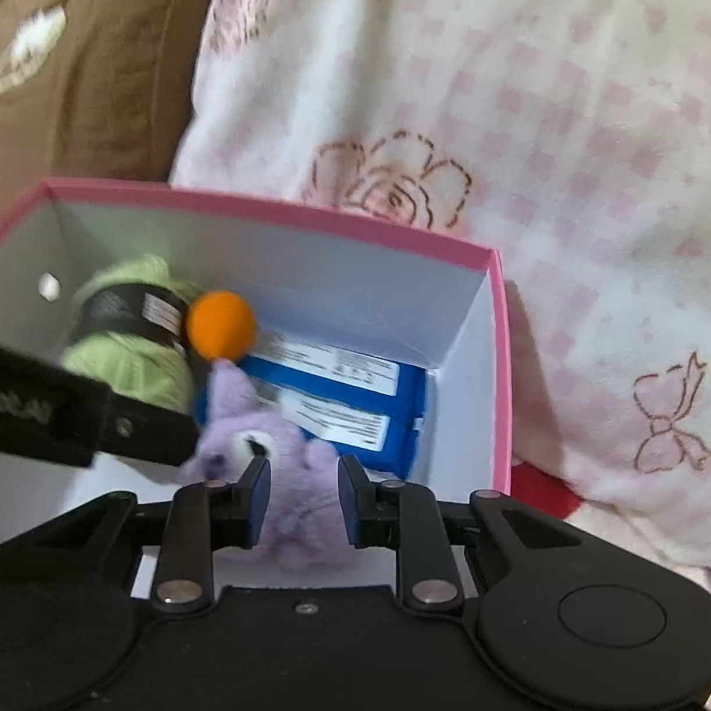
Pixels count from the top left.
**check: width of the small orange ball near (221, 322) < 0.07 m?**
yes

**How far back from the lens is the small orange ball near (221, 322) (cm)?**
23.2 cm.

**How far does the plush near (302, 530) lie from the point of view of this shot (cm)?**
Close to 19.2 cm.

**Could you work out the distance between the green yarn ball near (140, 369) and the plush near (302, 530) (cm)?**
Just about 10.8 cm.

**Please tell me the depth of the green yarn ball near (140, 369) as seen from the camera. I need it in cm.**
It's roughly 19.7 cm from the lens.

